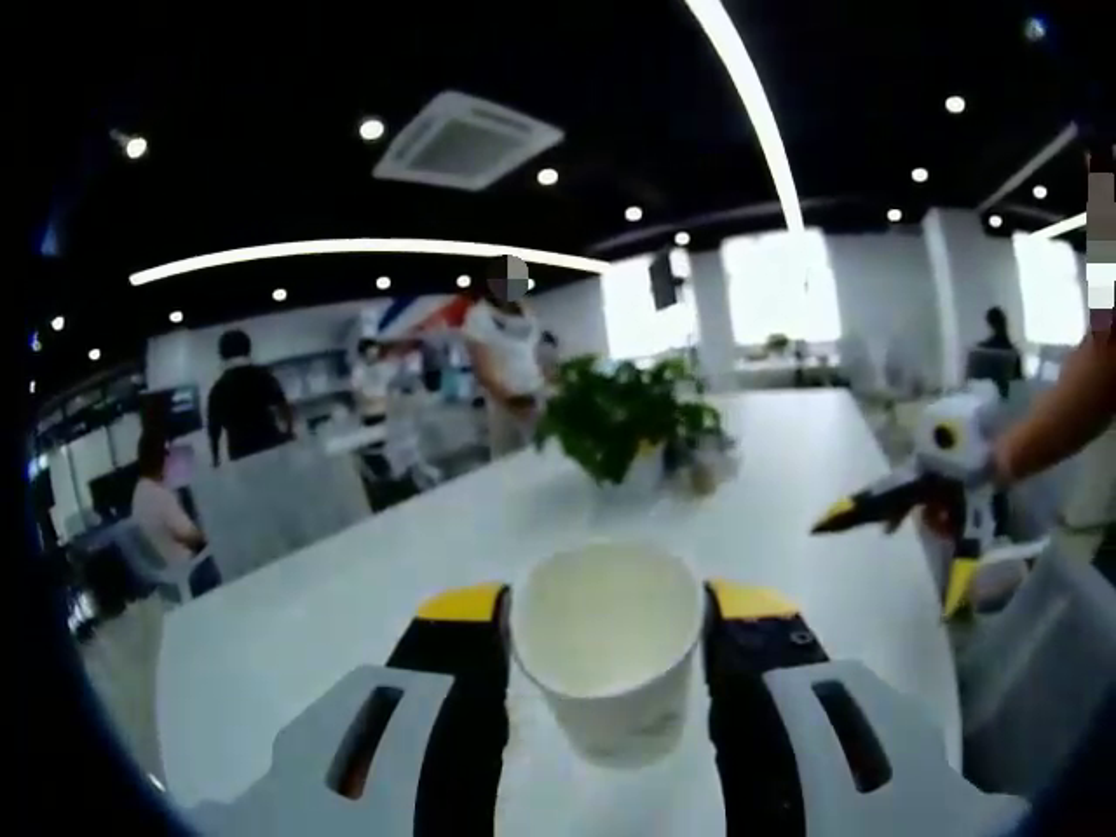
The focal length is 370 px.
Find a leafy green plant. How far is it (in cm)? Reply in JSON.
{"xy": [605, 414], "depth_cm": 67.9}
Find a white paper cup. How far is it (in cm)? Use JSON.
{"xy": [605, 614], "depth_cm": 9.7}
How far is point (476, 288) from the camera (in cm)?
560.7
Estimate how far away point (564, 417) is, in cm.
74.0
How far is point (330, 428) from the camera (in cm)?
390.6
